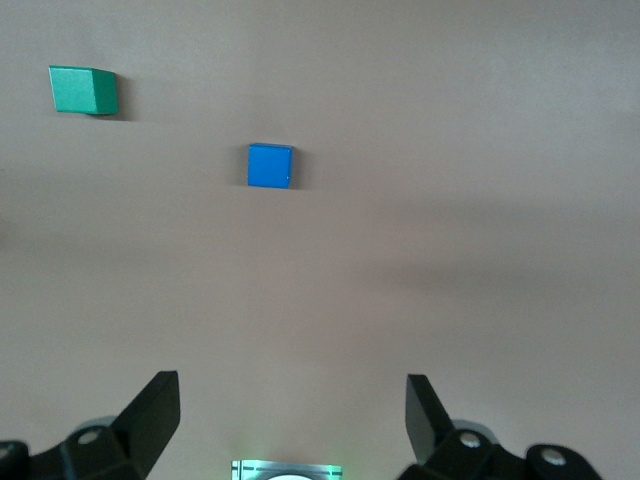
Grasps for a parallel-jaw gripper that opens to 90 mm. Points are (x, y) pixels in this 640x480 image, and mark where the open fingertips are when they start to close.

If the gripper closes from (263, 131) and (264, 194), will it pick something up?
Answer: Yes

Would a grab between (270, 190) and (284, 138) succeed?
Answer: Yes

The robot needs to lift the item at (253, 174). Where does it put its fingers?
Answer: [[244, 162], [300, 166]]

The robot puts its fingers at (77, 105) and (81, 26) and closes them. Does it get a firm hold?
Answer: No

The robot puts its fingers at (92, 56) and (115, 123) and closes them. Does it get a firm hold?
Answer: Yes

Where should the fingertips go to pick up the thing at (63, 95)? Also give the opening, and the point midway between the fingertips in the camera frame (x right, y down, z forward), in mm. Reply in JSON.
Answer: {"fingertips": [[83, 55], [93, 126]], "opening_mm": 81, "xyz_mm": [-285, -182, 467]}

